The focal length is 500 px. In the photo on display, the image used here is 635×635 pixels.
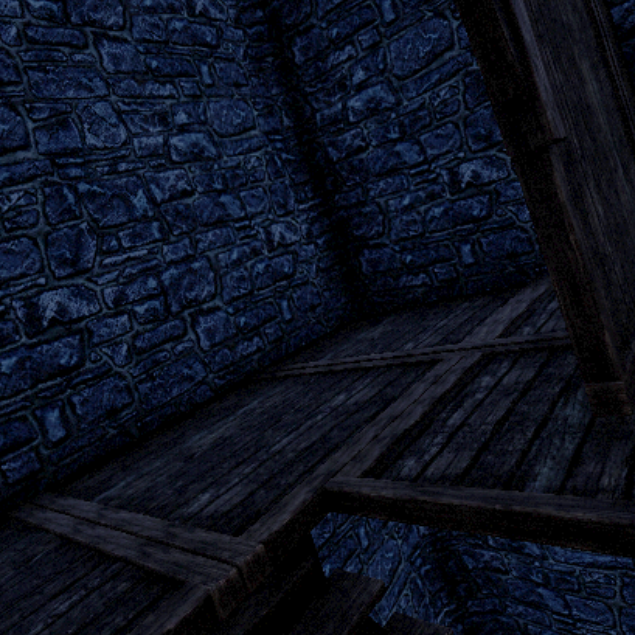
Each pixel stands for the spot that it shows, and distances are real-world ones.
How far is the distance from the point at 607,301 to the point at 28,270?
462 centimetres

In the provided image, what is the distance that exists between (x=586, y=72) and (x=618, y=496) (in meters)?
2.97

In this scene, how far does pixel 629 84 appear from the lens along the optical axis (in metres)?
5.45

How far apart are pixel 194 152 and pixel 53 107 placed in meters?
1.86

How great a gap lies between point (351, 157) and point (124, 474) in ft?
19.0

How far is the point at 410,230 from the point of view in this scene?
7.70m

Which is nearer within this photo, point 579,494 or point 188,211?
point 579,494

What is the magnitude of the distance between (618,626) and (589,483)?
281 inches

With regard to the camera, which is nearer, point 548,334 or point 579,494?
point 579,494

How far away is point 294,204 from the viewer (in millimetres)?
7687

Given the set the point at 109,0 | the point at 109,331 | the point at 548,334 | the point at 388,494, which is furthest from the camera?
the point at 109,0

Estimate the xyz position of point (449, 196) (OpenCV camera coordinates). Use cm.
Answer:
(182, -174, 722)

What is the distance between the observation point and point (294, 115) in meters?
7.94

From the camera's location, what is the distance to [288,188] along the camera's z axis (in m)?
7.63

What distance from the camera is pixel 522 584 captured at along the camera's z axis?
8540 mm

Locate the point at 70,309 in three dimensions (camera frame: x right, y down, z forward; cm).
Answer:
(-251, -8, 475)

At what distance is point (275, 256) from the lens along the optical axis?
7173 millimetres

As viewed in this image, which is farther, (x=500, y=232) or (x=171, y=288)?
(x=500, y=232)

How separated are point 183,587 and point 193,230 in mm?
4558

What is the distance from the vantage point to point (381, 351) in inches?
223

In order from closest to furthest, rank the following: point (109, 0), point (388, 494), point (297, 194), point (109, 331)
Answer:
point (388, 494)
point (109, 331)
point (109, 0)
point (297, 194)

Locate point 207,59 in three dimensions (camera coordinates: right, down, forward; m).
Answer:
(-1.59, -3.71, 6.73)

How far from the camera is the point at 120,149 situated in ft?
17.9
